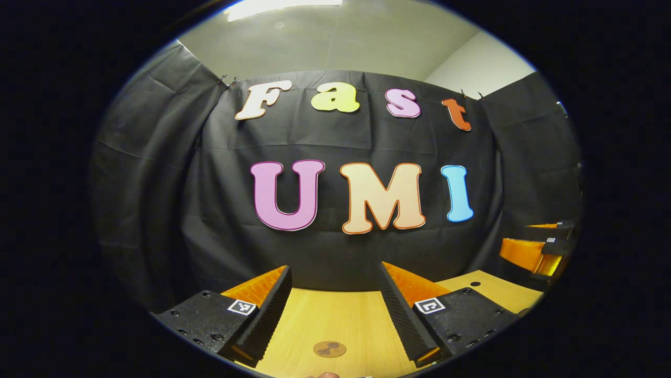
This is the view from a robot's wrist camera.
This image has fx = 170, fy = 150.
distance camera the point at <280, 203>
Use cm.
Around 63.1 centimetres
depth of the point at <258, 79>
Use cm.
Around 78.3 centimetres
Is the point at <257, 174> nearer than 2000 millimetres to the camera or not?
Yes
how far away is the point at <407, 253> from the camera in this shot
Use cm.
Around 59.8 centimetres
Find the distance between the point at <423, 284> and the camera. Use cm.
Around 9.4 centimetres
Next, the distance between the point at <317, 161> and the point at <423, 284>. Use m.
Around 0.600 metres
